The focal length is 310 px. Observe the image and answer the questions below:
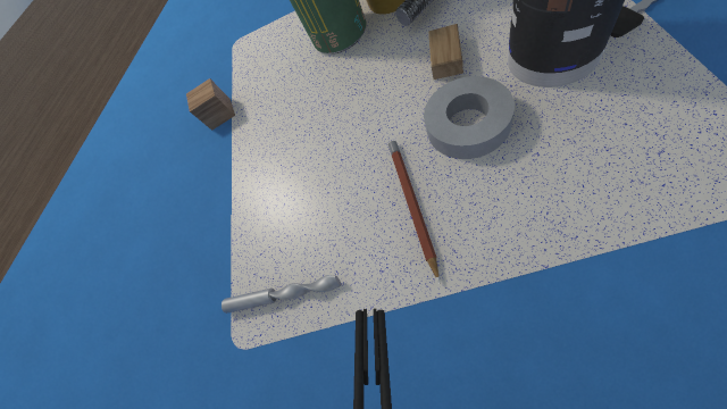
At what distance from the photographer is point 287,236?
0.274m

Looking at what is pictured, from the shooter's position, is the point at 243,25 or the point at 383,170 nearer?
the point at 383,170

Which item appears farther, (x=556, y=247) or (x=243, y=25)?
(x=243, y=25)

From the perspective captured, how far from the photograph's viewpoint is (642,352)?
17.0cm

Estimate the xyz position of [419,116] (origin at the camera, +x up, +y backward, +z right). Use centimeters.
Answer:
(7.9, -28.2, 5.1)

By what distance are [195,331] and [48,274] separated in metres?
0.240

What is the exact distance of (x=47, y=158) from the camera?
1.816 meters

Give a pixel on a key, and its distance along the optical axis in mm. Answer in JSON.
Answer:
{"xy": [631, 18], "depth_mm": 250}

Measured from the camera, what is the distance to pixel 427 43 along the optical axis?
1.035 feet

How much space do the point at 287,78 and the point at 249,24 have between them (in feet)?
0.502

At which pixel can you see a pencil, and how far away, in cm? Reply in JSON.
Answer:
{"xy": [414, 209], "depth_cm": 23.8}

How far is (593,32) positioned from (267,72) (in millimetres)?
325

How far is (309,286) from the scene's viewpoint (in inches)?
9.29

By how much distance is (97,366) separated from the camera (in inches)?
11.16

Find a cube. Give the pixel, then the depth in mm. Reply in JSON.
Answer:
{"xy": [210, 105], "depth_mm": 346}

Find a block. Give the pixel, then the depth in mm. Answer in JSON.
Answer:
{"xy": [445, 51], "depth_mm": 280}

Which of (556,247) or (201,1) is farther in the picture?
(201,1)

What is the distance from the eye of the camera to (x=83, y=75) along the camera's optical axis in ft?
6.984

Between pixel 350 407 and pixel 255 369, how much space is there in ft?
0.261

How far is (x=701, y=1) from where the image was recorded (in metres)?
0.241

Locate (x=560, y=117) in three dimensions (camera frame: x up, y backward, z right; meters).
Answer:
(0.066, -0.239, 0.150)
